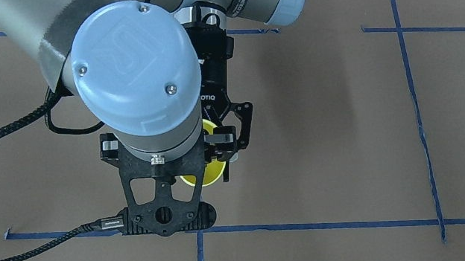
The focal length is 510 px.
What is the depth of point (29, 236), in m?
0.81
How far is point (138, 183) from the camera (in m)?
0.86
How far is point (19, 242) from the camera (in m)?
0.81
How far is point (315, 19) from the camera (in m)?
1.02
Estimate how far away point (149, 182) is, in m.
0.86
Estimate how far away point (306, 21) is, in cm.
101.8
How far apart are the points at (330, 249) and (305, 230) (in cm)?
5.0
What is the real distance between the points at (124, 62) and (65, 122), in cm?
64.8
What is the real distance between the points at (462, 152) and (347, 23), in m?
0.33
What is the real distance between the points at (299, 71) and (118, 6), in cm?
69.0
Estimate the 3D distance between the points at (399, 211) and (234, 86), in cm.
36.6
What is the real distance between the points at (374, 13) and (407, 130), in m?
0.27
